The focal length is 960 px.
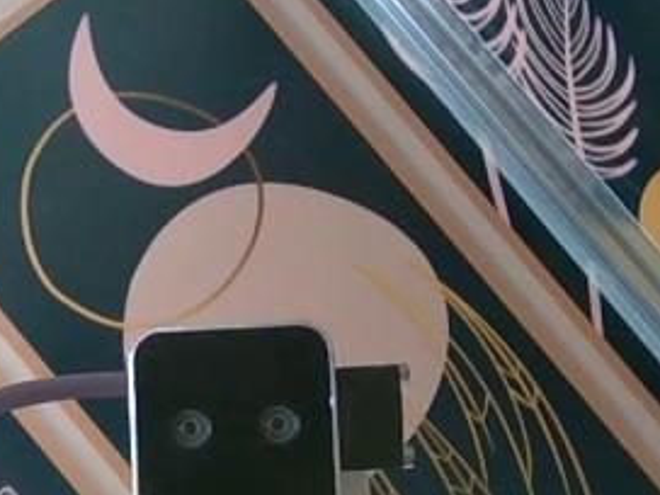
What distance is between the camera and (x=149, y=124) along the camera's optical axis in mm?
753

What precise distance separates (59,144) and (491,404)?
39.4cm

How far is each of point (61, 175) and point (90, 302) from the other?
0.331ft

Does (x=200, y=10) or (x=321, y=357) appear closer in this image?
(x=321, y=357)

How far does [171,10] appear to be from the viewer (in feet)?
2.532

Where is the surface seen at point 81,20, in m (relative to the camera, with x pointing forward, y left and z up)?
(0.755, 0.196, 0.178)

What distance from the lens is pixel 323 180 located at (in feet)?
2.539

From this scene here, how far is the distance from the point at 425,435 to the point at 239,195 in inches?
9.35

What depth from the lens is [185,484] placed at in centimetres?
19.4

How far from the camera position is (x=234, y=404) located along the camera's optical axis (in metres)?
0.198

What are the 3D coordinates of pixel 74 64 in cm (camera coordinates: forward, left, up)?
(74.8, 20.1, 14.3)

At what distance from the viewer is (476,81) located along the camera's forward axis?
788mm

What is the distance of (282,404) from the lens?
20.0 cm

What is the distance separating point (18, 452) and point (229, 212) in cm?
24.6

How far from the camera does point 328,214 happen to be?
770 millimetres

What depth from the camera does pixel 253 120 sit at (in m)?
0.771

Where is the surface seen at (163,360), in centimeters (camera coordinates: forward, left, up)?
(19.8, 3.5, -2.4)

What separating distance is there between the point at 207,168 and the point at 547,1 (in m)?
0.269

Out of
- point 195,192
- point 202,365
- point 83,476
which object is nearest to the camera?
point 202,365

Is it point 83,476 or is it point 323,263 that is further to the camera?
point 323,263

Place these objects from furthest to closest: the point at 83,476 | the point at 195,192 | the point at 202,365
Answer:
1. the point at 195,192
2. the point at 83,476
3. the point at 202,365

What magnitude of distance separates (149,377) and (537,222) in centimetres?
63.9

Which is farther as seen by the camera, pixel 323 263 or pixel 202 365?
pixel 323 263
